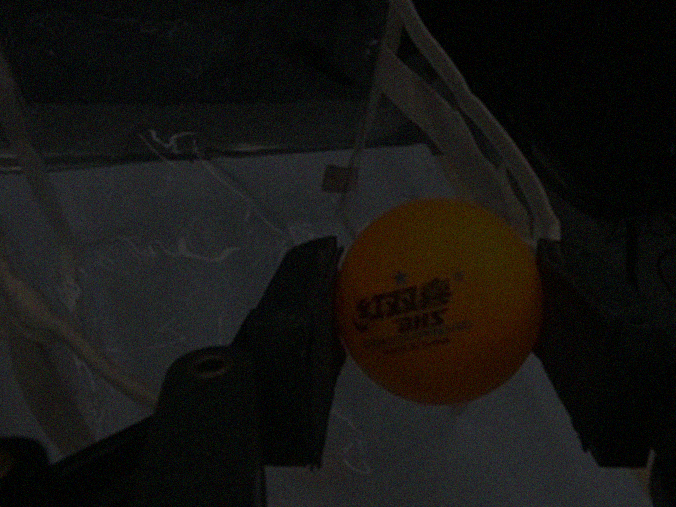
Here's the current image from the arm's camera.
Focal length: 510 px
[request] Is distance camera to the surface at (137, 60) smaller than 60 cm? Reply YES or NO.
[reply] YES
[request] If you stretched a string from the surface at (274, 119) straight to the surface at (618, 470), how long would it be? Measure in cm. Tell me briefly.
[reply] About 37.0 cm apart.
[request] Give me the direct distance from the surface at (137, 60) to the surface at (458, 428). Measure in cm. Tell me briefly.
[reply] Approximately 32.0 cm.
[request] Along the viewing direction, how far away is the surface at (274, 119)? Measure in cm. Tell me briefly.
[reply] Depth: 39.8 cm.
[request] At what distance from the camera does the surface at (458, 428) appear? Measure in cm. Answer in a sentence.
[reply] The depth is 36.0 cm.
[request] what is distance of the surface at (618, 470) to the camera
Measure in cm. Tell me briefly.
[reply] About 35.9 cm.
